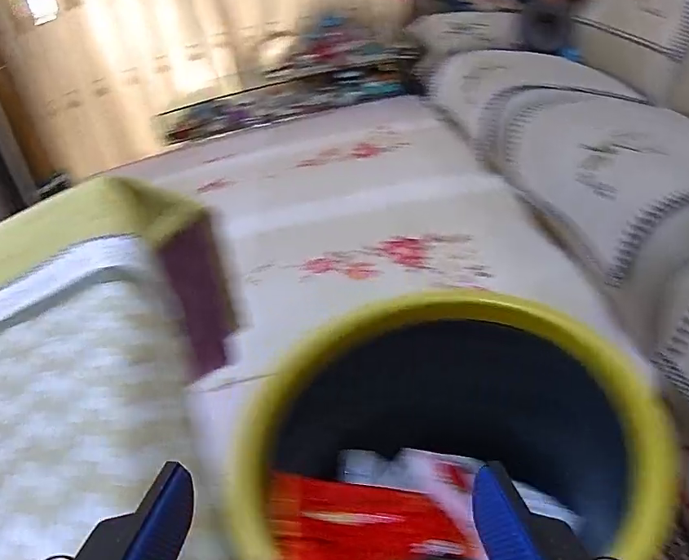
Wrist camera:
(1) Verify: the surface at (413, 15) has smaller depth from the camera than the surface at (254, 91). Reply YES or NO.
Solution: YES.
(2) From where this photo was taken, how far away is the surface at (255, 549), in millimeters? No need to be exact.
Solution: 205
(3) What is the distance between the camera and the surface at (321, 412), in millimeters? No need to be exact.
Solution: 318
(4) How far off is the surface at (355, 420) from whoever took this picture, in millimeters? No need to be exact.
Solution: 340
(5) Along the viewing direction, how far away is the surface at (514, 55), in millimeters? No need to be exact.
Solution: 1603
